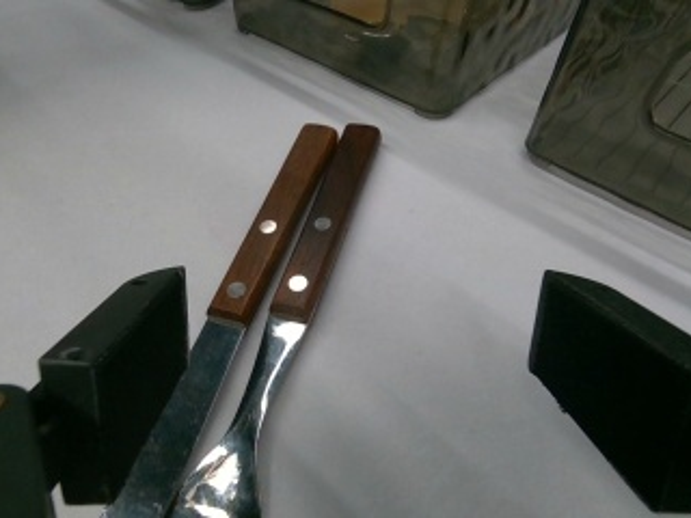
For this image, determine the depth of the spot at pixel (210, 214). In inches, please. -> roughly 7.1 in
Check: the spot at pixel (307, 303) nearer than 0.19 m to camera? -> yes
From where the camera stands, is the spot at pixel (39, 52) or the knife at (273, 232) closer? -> the knife at (273, 232)
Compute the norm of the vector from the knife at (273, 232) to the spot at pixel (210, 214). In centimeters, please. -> roughly 3.4 cm
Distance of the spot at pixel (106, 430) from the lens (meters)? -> roughly 0.066 m
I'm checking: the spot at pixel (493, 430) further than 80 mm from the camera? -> yes
